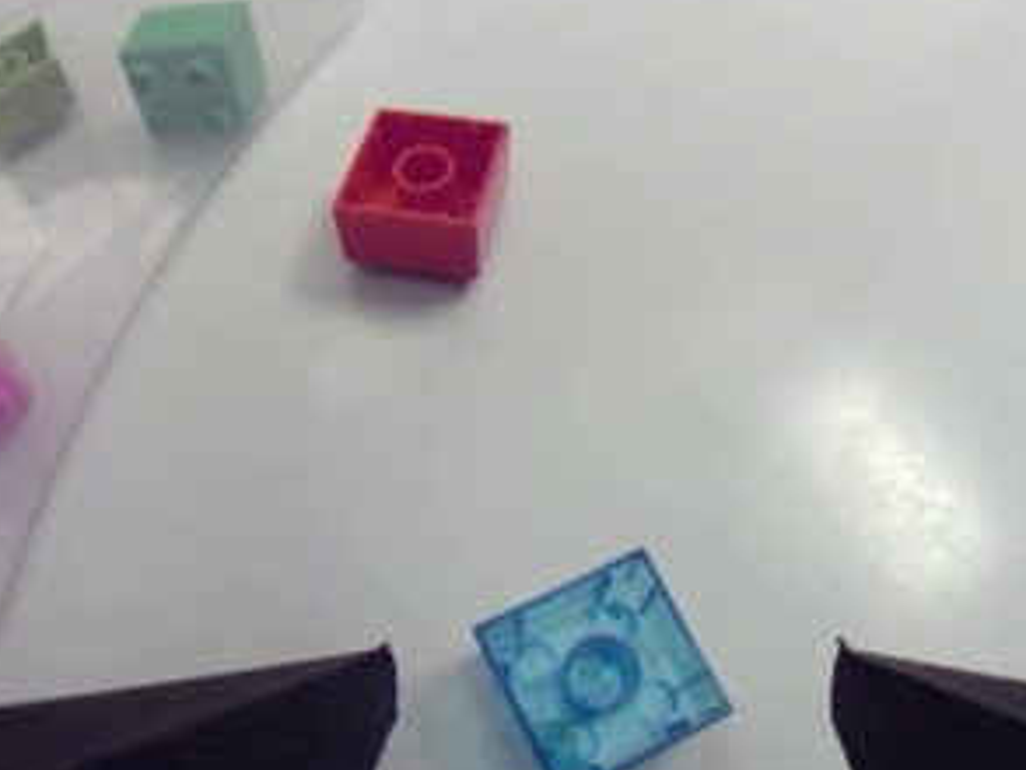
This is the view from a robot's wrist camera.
If I'm looking through this camera, how far away is the translucent blue brick at x=593, y=656?
Answer:
4.9 inches
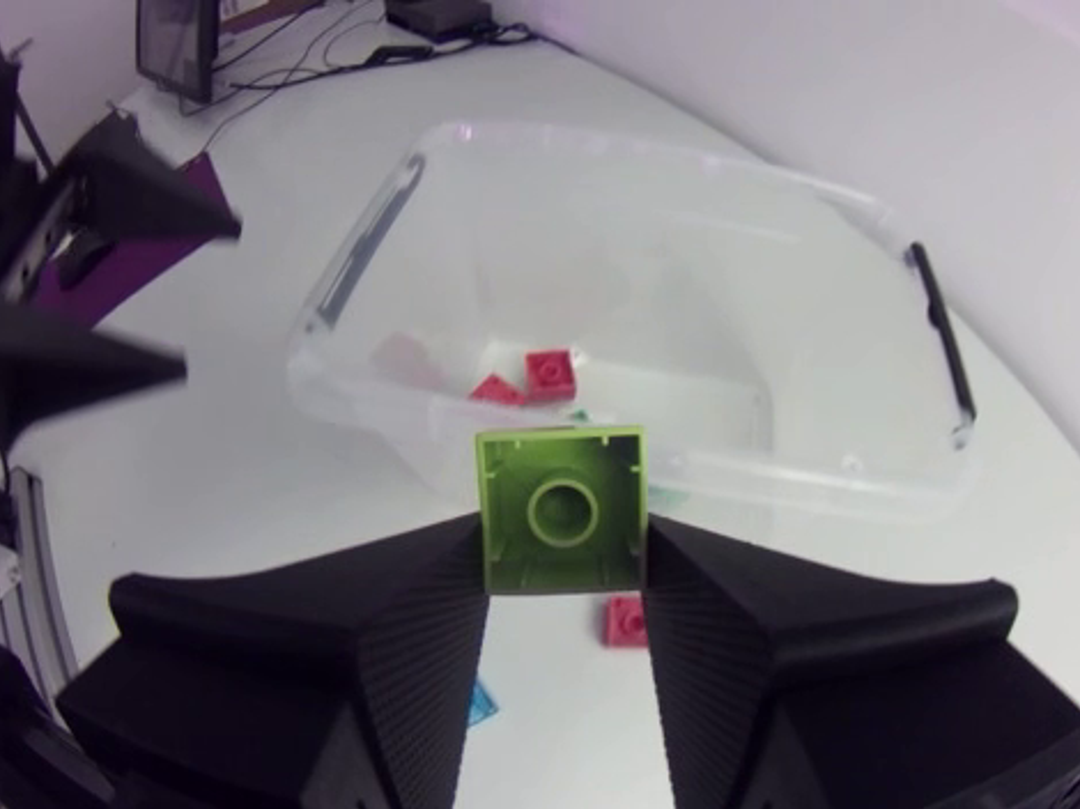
If I'm looking through this camera, how far away is the red duplo brick at x=550, y=364?
Answer:
14.3 inches
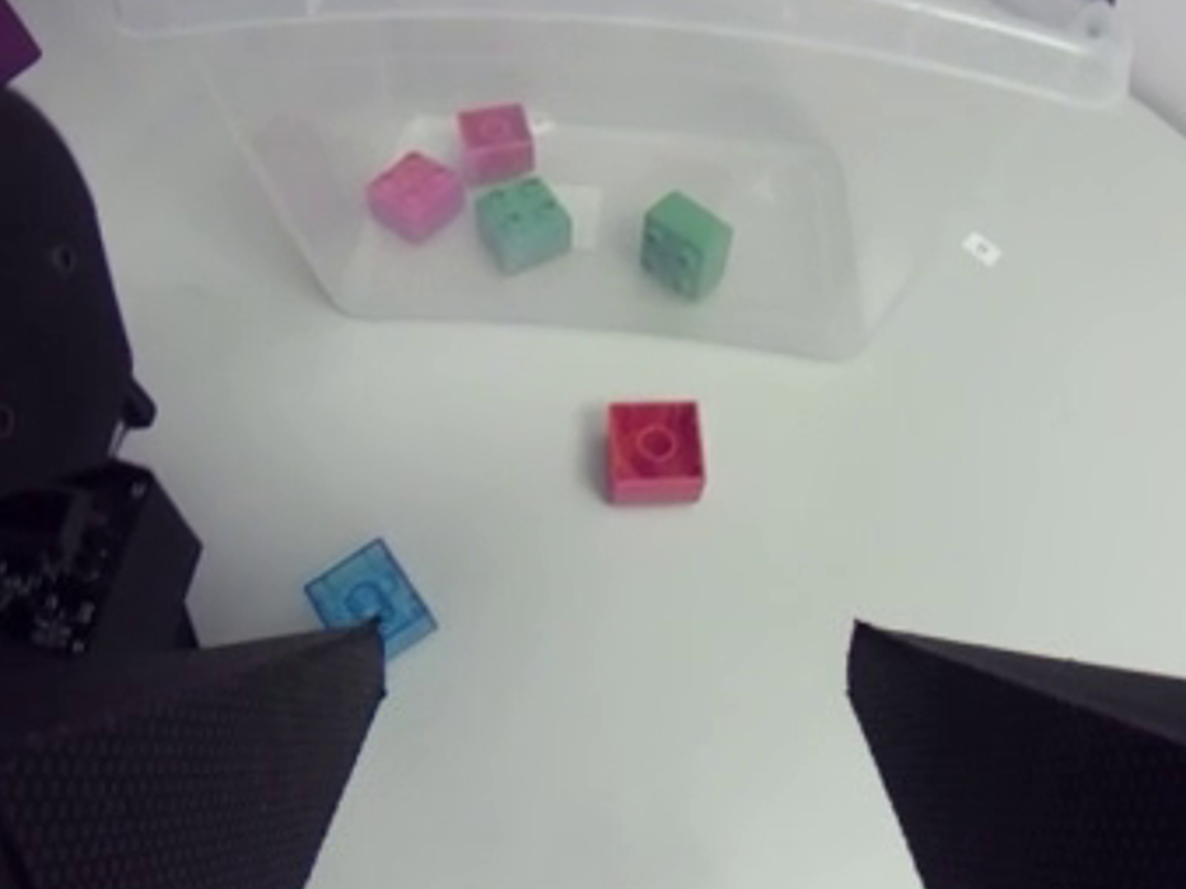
If I'm looking through this camera, how far away is the small red brick at x=652, y=446?
Answer:
11.1 inches
